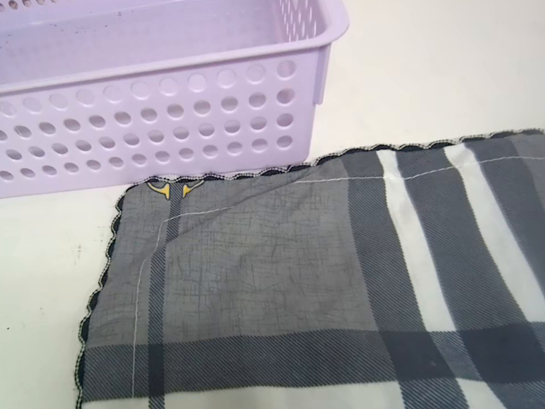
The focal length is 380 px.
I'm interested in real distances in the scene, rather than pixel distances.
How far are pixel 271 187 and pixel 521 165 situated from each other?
142 millimetres

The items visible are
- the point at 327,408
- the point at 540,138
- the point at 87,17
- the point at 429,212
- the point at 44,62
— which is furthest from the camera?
the point at 87,17

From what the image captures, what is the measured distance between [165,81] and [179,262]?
9.0 cm

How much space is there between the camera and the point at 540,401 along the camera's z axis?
0.17 m

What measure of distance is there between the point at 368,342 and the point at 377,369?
0.01m

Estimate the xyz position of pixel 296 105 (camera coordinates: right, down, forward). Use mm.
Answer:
(11, -48, 206)

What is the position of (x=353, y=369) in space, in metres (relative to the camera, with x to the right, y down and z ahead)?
(0.035, 0.069, 0.171)

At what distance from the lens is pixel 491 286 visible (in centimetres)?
19.5

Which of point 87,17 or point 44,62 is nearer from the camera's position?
point 44,62

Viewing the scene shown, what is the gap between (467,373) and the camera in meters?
0.17

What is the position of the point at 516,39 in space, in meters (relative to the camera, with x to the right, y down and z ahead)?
(0.182, -0.117, 0.330)

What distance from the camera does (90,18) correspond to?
1.243ft

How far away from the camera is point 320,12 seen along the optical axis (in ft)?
0.67

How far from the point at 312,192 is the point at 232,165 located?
0.168 ft

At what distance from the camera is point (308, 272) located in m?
0.20

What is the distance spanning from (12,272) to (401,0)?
0.39 metres

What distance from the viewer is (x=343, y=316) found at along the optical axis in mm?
186

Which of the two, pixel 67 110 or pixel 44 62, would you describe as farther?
pixel 44 62

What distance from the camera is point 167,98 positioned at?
19.3cm

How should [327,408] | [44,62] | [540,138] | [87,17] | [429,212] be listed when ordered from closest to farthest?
[327,408], [429,212], [540,138], [44,62], [87,17]

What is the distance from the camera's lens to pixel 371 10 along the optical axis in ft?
1.25

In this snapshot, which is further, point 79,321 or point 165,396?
point 79,321

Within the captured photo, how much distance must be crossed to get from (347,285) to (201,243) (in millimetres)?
82
